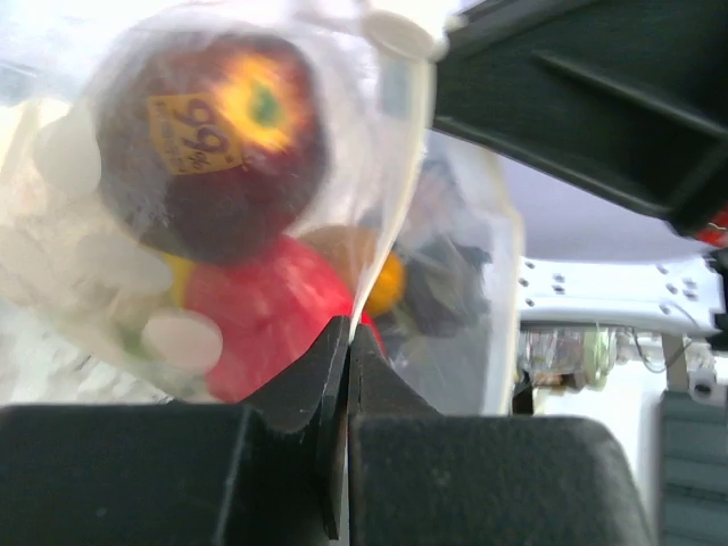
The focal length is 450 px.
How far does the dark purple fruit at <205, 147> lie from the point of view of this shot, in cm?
The distance between the lens and the dark purple fruit at <205, 147> is 12.3 cm.

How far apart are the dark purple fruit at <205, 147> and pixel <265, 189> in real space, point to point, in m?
The distance separating the dark purple fruit at <205, 147> and pixel <265, 189> is roughly 0.020 m.

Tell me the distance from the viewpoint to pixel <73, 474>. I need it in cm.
In camera coordinates, pixel <73, 474> has a depth of 3.0 cm.

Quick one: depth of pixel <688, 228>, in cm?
The range from the camera to pixel <688, 228> is 11.8 cm.

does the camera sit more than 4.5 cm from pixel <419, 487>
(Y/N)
N

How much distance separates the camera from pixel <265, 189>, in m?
Pixel <265, 189> has a depth from the camera of 0.124 m.

